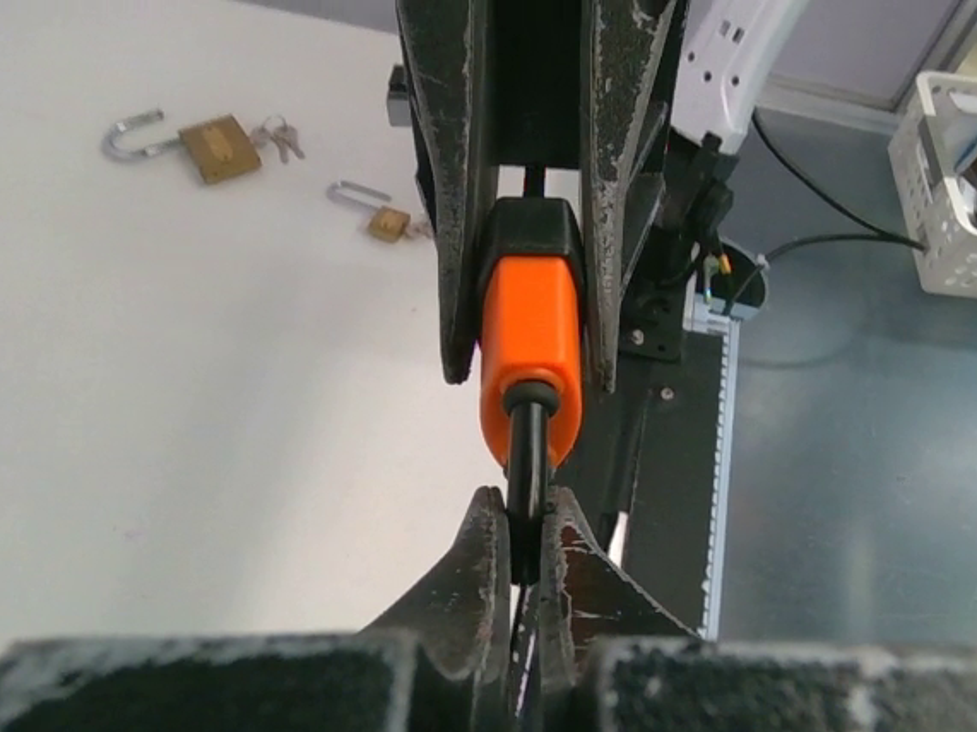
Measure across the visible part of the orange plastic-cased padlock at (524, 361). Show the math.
Real span ≈ 1.8 cm
Edge pixels: (481, 362), (579, 360)
Span in the image = √((579 - 481)² + (362 - 360)²) = 98 px
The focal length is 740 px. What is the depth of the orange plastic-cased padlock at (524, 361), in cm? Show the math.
Depth = focal length · real span / span in the image = 740 · 1.8 / 98 = 13.6 cm
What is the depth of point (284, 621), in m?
0.46
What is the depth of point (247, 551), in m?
0.48
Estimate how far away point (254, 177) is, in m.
0.65
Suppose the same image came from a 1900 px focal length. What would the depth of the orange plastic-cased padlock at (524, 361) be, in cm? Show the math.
Depth = focal length · real span / span in the image = 1900 · 1.8 / 98 = 34.9 cm
